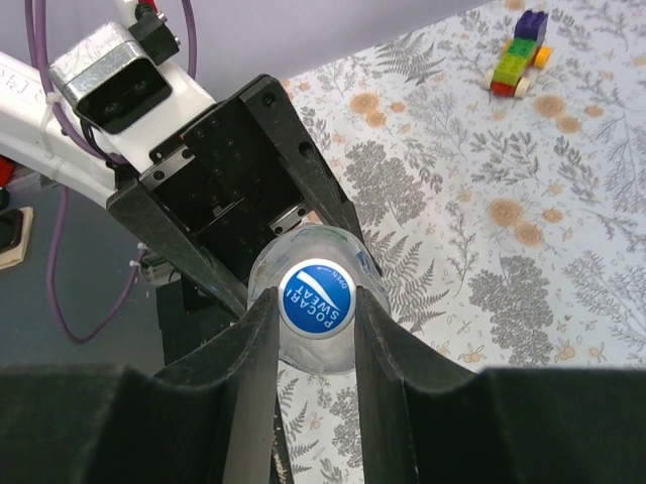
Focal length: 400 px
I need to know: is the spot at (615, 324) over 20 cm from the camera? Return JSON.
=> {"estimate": true}
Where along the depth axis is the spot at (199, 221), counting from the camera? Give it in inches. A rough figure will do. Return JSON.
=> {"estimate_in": 10}
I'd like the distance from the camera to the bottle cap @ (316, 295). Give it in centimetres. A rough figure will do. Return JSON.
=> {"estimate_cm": 14}
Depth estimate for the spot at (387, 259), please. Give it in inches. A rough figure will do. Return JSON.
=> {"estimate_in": 20}
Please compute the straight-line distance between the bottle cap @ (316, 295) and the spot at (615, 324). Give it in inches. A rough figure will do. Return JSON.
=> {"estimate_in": 17}
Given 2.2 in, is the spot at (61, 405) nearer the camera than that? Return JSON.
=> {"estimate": true}
